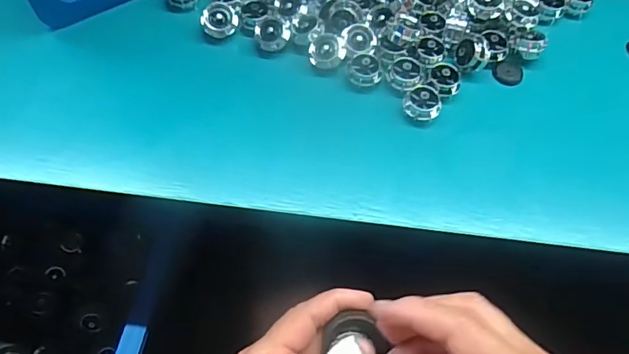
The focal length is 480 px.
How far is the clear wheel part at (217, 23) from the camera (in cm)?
35.5
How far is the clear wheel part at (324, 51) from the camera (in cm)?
34.6
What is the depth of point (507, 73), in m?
0.353
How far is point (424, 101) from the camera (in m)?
0.320
